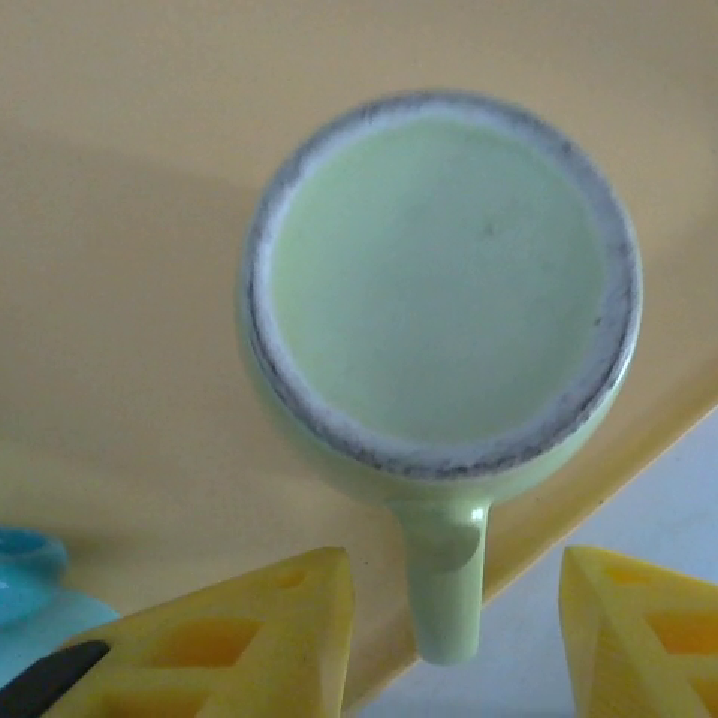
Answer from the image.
Should the robot shift its gripper right or left to make more space between the gripper and the yellow tray at pixel x=135, y=123?
Answer:
right
Across the image, toward the mug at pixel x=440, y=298, which way does the yellow tray at pixel x=135, y=123 need to go? Left or right?
Answer:
right
is the mug closer to the camera than the yellow tray at pixel x=135, y=123 or farther? one word please
Answer:
closer
